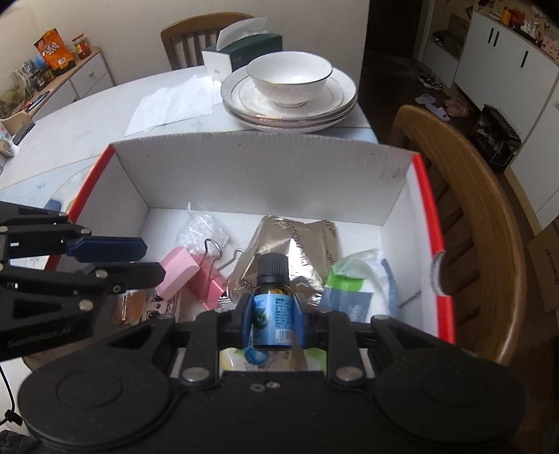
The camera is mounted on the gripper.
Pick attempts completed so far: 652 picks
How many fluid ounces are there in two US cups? Two US cups hold 16 US fluid ounces.
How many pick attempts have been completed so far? So far, 652 picks have been completed.
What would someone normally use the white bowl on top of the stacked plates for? It is normally used for holding or serving food.
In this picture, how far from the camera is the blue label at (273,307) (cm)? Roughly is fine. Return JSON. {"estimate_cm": 12}
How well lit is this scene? Fairly bright, soft indoor light
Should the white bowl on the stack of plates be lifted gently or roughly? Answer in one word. Gently
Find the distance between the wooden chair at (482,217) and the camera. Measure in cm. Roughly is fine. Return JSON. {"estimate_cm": 26}
